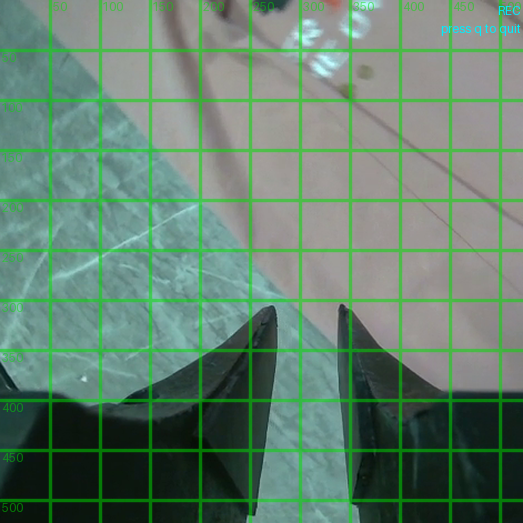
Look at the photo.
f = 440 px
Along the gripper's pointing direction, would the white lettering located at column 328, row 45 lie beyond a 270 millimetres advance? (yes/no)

No.

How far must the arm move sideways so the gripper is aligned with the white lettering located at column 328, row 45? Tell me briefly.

Approximately 9 millimetres right.

